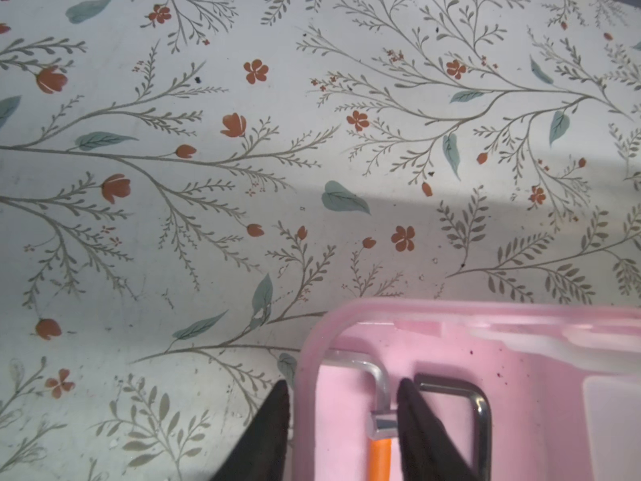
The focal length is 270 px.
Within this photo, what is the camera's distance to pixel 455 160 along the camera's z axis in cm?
18.3

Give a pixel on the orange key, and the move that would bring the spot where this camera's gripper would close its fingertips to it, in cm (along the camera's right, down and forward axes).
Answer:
(381, 452), offset (2.4, 5.0, 4.1)

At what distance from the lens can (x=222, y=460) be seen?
0.14 m

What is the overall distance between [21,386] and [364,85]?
24.8 cm

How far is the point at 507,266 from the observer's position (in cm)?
17.1

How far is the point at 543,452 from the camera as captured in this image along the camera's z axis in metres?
0.14

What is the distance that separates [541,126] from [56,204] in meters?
0.32

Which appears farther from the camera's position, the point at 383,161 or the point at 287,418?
the point at 383,161

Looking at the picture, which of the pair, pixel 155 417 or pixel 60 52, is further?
pixel 60 52

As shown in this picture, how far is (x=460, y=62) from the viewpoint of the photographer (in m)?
0.20

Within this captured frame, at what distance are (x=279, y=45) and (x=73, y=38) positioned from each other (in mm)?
125

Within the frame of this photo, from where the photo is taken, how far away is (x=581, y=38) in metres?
0.21

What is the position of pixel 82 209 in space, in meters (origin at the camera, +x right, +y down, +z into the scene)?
(-0.131, -0.016, 0.161)

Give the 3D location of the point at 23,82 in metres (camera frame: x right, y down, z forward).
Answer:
(-0.172, -0.086, 0.172)

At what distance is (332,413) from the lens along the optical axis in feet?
0.46

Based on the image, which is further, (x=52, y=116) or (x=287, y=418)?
(x=52, y=116)

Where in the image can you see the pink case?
[498,310]

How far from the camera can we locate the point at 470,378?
0.14 m

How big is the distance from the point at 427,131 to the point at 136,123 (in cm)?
18.7
